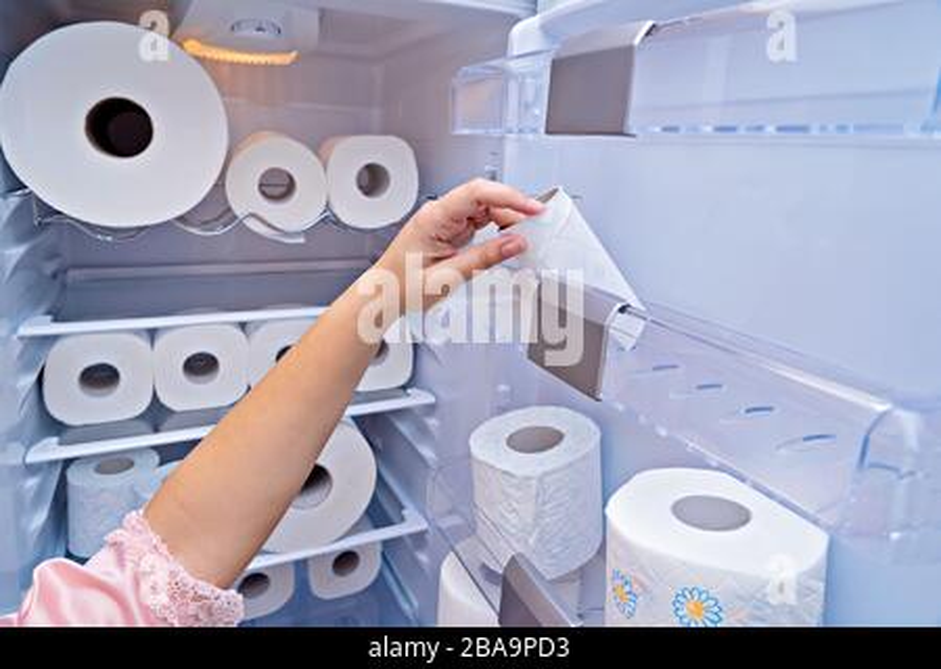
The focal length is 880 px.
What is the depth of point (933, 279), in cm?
44.7
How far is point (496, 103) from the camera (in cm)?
64.2
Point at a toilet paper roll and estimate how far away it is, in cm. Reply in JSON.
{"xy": [709, 555], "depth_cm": 49.2}
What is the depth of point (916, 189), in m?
0.451
